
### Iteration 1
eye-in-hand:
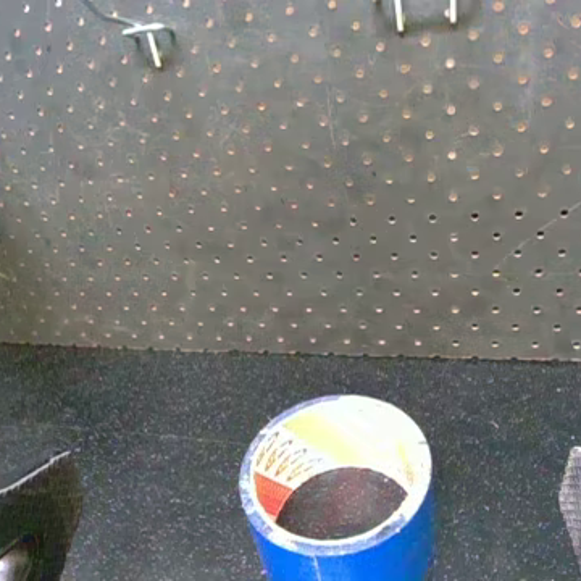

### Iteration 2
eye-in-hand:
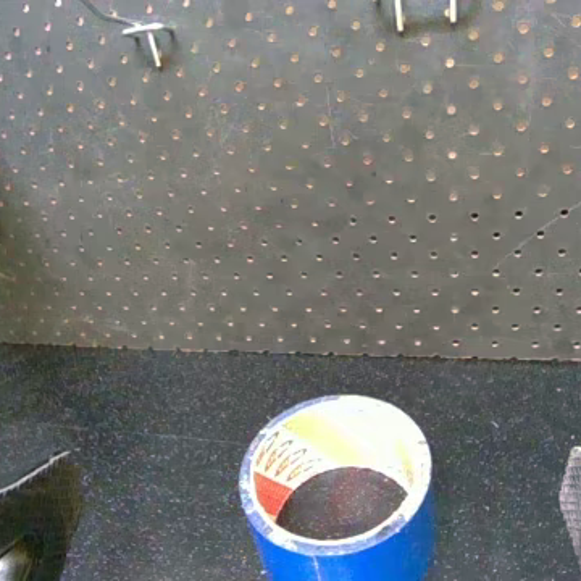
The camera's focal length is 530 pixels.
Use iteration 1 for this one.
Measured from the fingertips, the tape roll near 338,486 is 20.2 cm away.
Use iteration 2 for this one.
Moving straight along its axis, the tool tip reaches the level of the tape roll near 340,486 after 13.0 cm.
